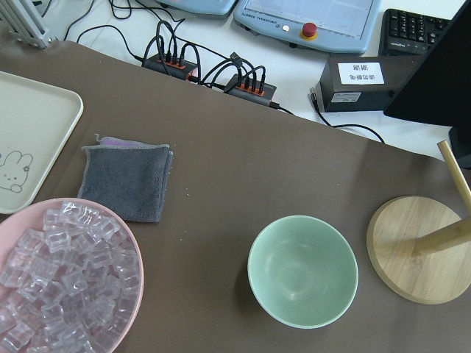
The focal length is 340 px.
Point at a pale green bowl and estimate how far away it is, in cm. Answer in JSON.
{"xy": [303, 270], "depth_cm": 45.7}
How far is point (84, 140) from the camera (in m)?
0.545
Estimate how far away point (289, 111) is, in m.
0.670
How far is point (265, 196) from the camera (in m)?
0.510
